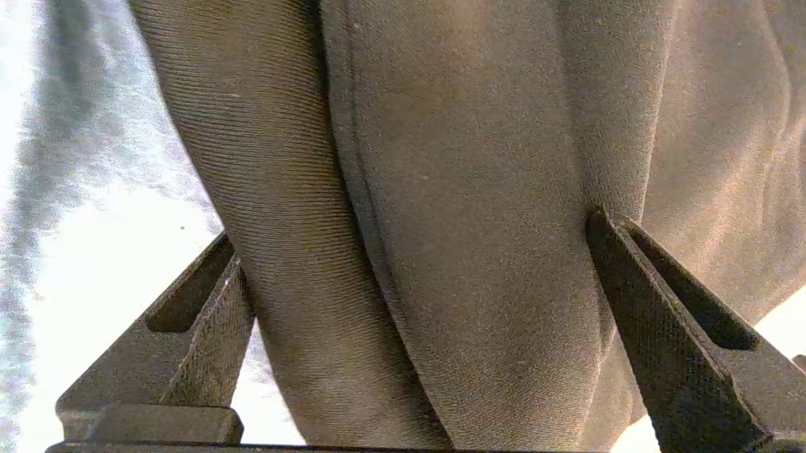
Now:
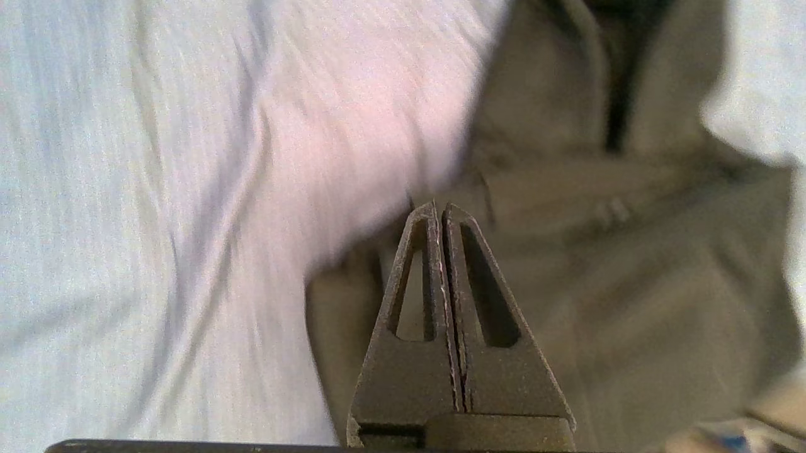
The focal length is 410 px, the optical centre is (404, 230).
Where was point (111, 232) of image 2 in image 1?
out of view
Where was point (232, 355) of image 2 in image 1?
out of view
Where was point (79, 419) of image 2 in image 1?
out of view
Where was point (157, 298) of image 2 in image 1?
out of view
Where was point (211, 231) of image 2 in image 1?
out of view
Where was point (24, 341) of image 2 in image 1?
out of view
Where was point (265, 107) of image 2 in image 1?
out of view
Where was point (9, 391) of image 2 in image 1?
out of view
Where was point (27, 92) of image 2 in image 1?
out of view
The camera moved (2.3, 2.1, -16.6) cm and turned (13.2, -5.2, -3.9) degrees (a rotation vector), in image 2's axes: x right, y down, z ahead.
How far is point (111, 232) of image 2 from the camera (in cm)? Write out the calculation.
Match in image 1: out of view, so can't triangulate
Estimated depth ~ 24.8 cm
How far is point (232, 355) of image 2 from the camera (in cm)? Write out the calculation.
Match in image 1: out of view, so can't triangulate
Estimated depth ~ 27.5 cm
